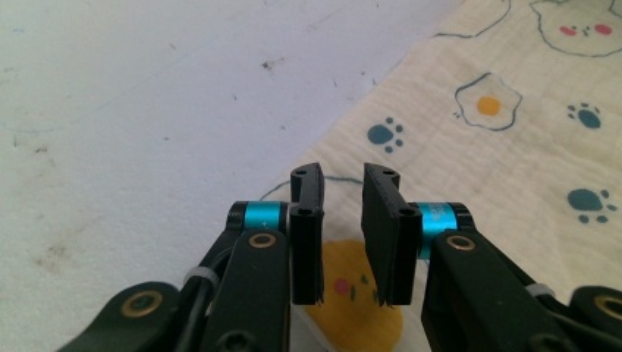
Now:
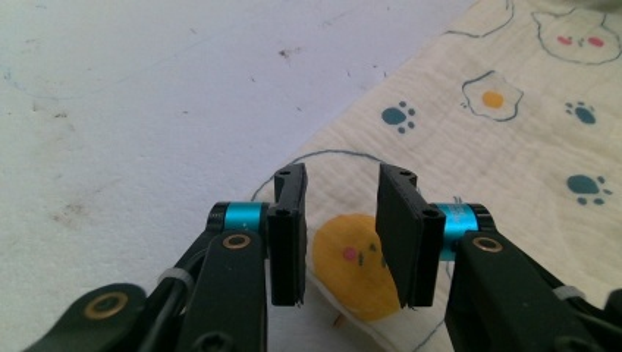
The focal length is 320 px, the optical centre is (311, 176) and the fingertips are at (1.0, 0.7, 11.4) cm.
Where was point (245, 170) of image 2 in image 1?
[228, 200]
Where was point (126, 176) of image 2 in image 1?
[108, 213]
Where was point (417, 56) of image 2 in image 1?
[406, 62]
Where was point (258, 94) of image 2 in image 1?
[241, 114]
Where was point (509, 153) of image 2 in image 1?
[506, 166]
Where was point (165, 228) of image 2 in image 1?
[147, 267]
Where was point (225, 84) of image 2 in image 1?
[206, 104]
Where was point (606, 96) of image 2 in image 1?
[613, 93]
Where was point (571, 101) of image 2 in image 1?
[574, 103]
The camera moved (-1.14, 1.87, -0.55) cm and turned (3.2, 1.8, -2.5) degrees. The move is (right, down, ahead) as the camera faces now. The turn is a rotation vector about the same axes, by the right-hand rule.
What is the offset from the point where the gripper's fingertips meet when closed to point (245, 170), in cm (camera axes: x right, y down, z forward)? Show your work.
Same point in image 1: (228, 200)
Lens distortion: small
With the camera's turn undone = (228, 200) rotated by (-3.2, -1.8, 2.5) degrees = (215, 214)
Disparity in y = 214 - 170 = 44 px
Pixels from centre = 214 - 176 = 38 px
Depth = (focal length * move down - pixels from centre * move ahead) / disparity = (320 * 1.87 - 38 * (-0.55)) / 44 = (598.4 - (-20.9)) / 44 = 619.3 / 44 = 14.1 cm
Right of the camera = (x - centre x) * depth / focal length = (245 - 311) * 14.1 / 320 = -2.9 cm
Down from the camera = (y - centre y) * depth / focal length = (170 - 176) * 14.1 / 320 = -0.3 cm
From the fingertips = (right, down, depth) - fingertips = (-2.9, -0.3, 14.1) - (1.0, 0.7, 11.4) = (-3.9, -1.0, 2.7) cm
Would the fingertips close on that exact spot? no
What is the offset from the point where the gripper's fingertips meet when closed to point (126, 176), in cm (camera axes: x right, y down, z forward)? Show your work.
Same point in image 1: (108, 213)
Lens distortion: small
With the camera's turn undone = (108, 213) rotated by (-3.2, -1.8, 2.5) degrees = (90, 223)
Disparity in y = 223 - 176 = 47 px
Pixels from centre = 223 - 176 = 47 px
Depth = (focal length * move down - pixels from centre * move ahead) / disparity = (320 * 1.87 - 47 * (-0.55)) / 47 = (598.4 - (-25.85)) / 47 = 624.25 / 47 = 13.3 cm
Right of the camera = (x - centre x) * depth / focal length = (126 - 311) * 13.3 / 320 = -7.7 cm
Down from the camera = (y - centre y) * depth / focal length = (176 - 176) * 13.3 / 320 = 0.0 cm
From the fingertips = (right, down, depth) - fingertips = (-7.7, 0.0, 13.3) - (1.0, 0.7, 11.4) = (-8.7, -0.7, 1.9) cm
Would the fingertips close on that exact spot? no
